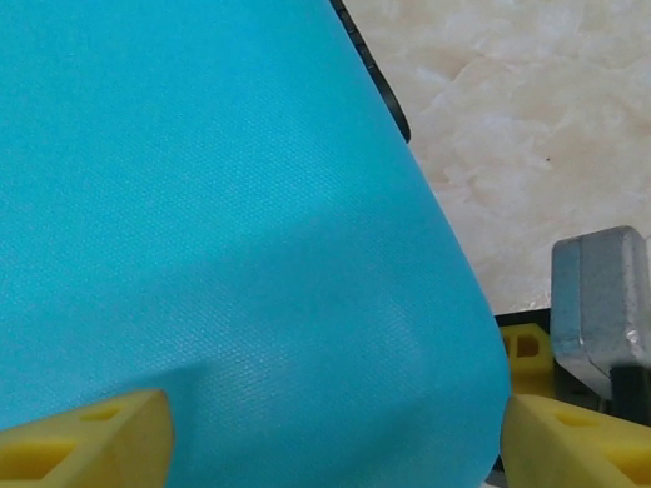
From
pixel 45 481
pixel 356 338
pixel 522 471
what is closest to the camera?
pixel 45 481

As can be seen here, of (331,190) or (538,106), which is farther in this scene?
(538,106)

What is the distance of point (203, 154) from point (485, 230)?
0.24 metres

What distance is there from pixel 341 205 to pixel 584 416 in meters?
0.07

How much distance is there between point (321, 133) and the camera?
12.1cm

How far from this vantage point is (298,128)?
0.12m

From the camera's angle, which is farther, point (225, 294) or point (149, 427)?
point (225, 294)

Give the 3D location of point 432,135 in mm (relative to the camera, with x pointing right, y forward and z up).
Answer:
(74, 337, 75)

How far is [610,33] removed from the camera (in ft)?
1.14

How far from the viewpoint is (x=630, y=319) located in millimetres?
116

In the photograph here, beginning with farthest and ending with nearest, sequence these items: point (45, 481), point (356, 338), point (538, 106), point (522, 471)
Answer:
1. point (538, 106)
2. point (356, 338)
3. point (522, 471)
4. point (45, 481)

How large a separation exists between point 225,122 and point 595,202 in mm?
287

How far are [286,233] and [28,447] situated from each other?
0.07 m

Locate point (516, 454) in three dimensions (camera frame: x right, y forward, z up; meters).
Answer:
(0.034, 0.087, -0.038)

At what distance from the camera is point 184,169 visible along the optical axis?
0.399ft

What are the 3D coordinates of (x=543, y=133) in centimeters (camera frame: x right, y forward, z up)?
(15.0, 33.4, 7.6)

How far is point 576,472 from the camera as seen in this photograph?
0.07 m

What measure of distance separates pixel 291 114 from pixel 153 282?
2.06 inches

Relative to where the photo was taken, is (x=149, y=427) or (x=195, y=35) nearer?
(x=149, y=427)

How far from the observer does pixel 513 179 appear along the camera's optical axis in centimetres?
32.9

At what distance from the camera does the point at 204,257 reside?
0.384 feet

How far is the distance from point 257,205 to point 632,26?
36.2 centimetres

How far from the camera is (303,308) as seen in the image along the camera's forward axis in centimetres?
11.5
